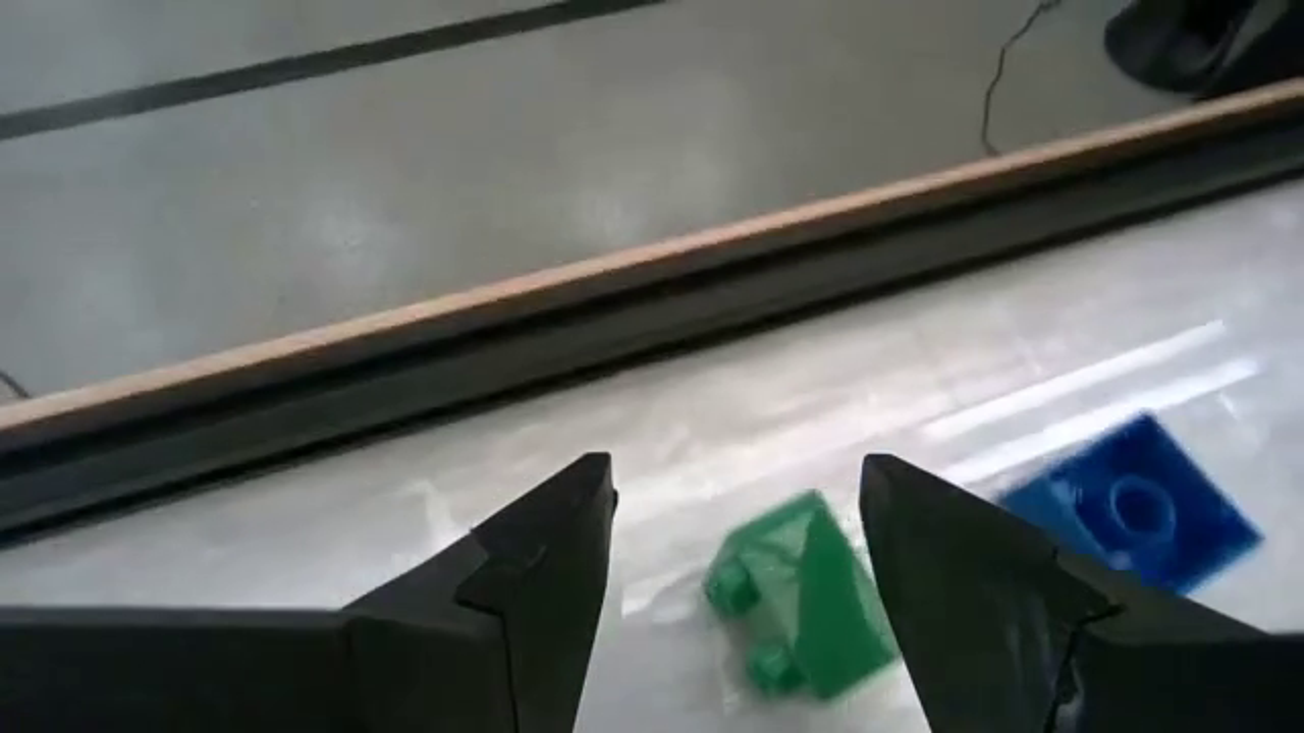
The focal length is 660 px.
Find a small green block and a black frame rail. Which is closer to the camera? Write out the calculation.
Small green block: pixel (793, 599), depth ≈ 11.6 cm
Black frame rail: pixel (610, 334), depth ≈ 15.7 cm
Compare the depths: 11.6 < 15.7
Answer: small green block
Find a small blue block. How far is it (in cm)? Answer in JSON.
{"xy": [1131, 508], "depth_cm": 13.8}
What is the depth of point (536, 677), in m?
0.070
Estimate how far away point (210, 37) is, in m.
1.144
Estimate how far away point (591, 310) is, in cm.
16.0
